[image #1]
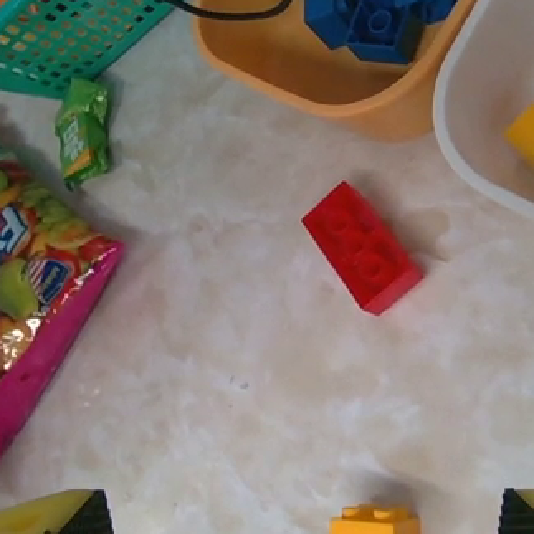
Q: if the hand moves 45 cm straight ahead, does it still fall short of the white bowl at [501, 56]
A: no
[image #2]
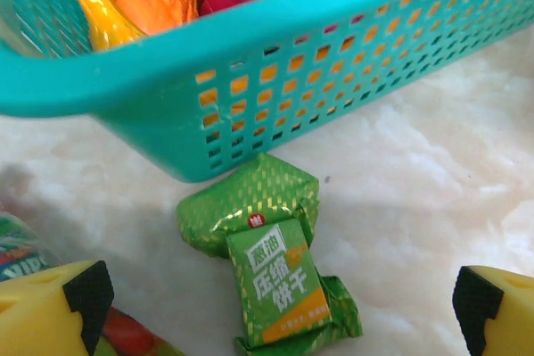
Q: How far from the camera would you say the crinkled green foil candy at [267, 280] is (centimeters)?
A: That's 13.1 cm.
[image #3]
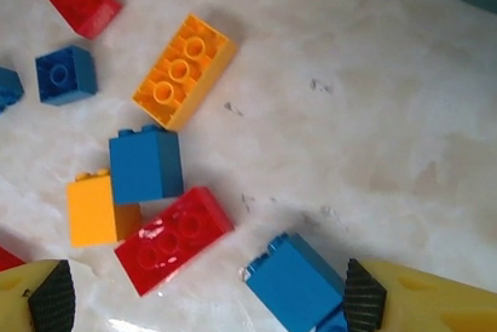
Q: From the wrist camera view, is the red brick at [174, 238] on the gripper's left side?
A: yes
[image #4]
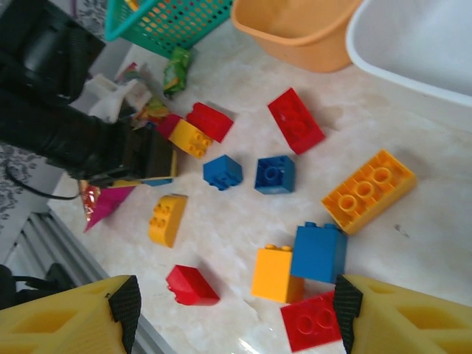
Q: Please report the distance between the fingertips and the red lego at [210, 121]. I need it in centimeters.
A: 28.6 cm from the fingertips.
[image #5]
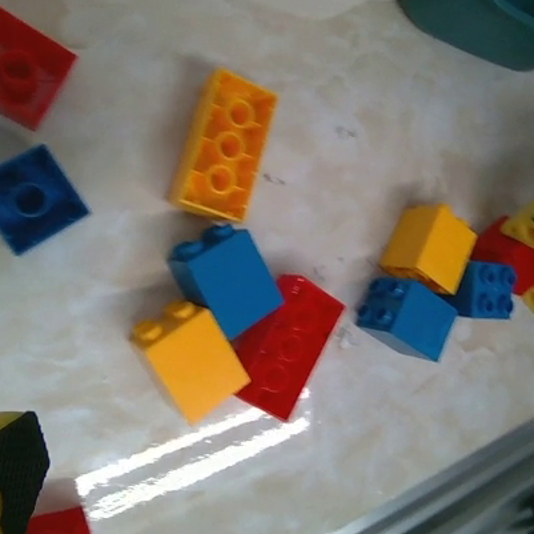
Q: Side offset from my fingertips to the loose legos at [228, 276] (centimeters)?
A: 3.1 cm to the left, approximately.
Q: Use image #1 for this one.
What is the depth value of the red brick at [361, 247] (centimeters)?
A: It's 33.0 cm away.
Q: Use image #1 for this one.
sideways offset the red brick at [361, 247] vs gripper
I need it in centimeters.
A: Something like 3.0 cm to the right.
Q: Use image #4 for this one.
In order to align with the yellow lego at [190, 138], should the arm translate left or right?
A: I'd say left.
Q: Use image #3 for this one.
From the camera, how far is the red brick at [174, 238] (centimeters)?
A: It's roughly 26.8 cm from the lens.
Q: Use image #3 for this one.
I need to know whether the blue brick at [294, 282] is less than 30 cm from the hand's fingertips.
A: yes
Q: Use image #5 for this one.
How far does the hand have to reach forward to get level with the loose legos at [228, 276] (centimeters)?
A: 12.8 cm or so.
